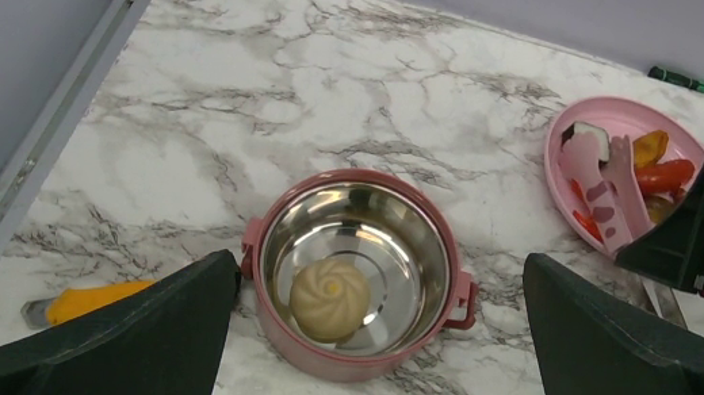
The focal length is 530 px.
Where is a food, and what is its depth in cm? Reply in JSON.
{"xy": [331, 294], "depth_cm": 37.6}
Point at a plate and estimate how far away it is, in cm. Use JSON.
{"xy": [622, 117], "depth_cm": 57.3}
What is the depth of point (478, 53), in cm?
59.0
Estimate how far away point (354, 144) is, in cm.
49.4
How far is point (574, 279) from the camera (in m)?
0.121
